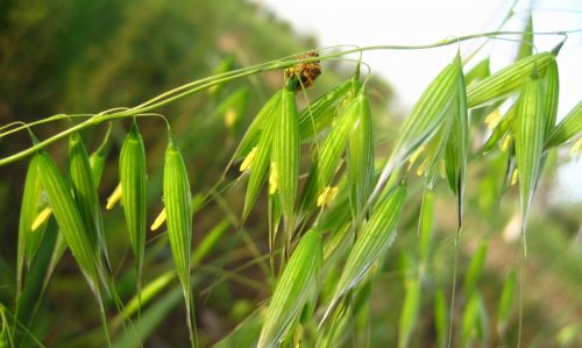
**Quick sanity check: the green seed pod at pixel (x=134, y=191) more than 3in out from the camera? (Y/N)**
Y

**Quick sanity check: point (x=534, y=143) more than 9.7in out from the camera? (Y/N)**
N

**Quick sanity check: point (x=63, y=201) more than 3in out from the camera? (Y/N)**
Y

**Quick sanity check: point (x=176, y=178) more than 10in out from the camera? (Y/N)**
N

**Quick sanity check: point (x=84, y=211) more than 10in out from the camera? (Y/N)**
N

